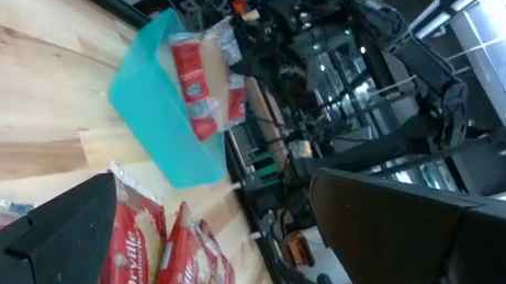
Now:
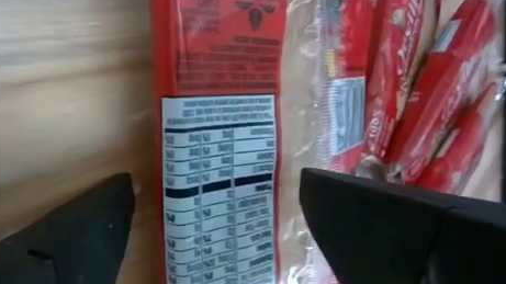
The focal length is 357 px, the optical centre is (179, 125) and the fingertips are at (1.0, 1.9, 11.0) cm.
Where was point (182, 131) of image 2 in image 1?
out of view
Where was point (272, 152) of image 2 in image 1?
out of view
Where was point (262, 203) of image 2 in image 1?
out of view
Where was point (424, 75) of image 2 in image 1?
out of view
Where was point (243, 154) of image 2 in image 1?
out of view
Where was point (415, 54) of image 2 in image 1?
[148, 274]
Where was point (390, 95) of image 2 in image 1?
out of view
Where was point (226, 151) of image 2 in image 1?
out of view
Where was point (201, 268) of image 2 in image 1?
out of view
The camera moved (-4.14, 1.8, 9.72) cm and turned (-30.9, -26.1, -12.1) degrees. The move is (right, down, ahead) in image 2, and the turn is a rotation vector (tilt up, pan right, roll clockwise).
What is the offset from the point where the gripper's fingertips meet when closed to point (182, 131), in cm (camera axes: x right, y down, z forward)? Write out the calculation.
Same point in image 1: out of view, so can't triangulate
Estimated depth ≈ 9.4 cm
Right of the camera = (x - centre x) × depth / focal length = (182 - 179) × 9.4 / 357 = 0.1 cm
Down from the camera = (y - centre y) × depth / focal length = (131 - 125) × 9.4 / 357 = 0.2 cm
From the fingertips = (right, down, depth) - fingertips = (0.1, 0.2, 9.4) - (1.0, 1.9, 11.0) = (-0.9, -1.7, -1.6) cm
Would closing now pinch that exact spot? no
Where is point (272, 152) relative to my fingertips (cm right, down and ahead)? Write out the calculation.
Same point in image 1: out of view, so can't triangulate
Estimated depth ≈ 11.4 cm
Right of the camera = (x - centre x) × depth / focal length = (272 - 179) × 11.4 / 357 = 3.0 cm
Down from the camera = (y - centre y) × depth / focal length = (152 - 125) × 11.4 / 357 = 0.9 cm
From the fingertips = (right, down, depth) - fingertips = (3.0, 0.9, 11.4) - (1.0, 1.9, 11.0) = (2.0, -1.0, 0.4) cm
Would closing now pinch that exact spot? maybe
